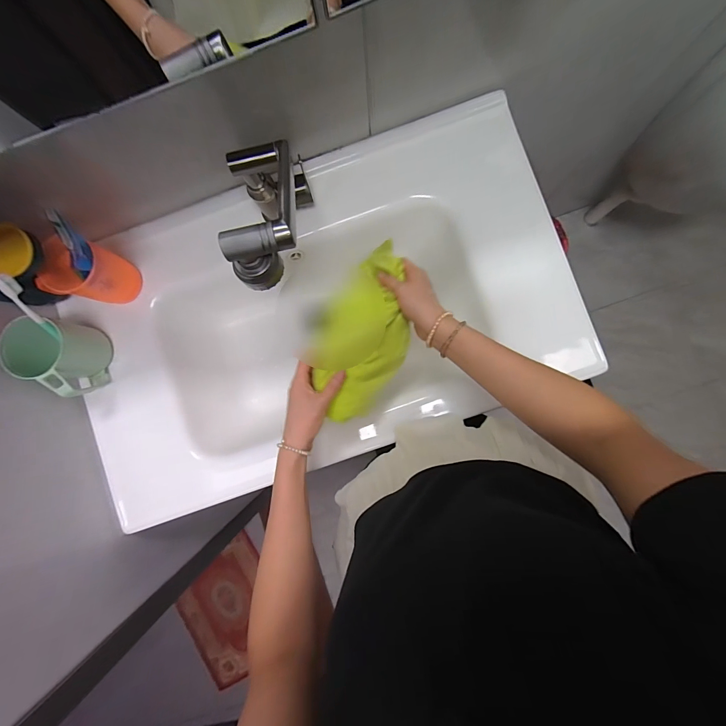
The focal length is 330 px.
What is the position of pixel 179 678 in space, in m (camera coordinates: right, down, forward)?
(-0.870, 1.494, 1.560)

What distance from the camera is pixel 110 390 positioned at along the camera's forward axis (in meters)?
0.532

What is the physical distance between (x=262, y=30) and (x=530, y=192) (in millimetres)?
490

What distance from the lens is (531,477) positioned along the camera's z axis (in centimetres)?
36.1

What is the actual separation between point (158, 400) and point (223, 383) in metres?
0.111

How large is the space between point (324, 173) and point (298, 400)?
37.7cm

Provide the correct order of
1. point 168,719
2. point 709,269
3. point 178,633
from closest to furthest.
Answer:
point 709,269 < point 168,719 < point 178,633

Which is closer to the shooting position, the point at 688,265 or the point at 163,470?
the point at 163,470

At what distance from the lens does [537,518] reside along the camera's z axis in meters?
0.338

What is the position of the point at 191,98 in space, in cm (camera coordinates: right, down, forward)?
(-22.9, -35.3, 43.9)

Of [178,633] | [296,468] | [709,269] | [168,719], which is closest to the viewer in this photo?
[296,468]

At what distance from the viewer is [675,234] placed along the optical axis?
4.266 ft

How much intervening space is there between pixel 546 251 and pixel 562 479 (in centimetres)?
35.2

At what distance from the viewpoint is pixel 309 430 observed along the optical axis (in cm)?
39.9

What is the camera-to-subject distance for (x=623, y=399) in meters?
1.502

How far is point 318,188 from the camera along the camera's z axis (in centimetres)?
54.3

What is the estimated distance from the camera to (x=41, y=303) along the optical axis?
53.5 centimetres

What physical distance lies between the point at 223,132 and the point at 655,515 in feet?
2.216

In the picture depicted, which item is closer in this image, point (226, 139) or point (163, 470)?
point (226, 139)

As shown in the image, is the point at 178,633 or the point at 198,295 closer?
the point at 198,295

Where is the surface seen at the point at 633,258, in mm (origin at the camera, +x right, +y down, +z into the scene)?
(1111, -428, 1350)

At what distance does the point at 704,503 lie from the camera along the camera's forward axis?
23.5cm

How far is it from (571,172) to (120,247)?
4.288 ft
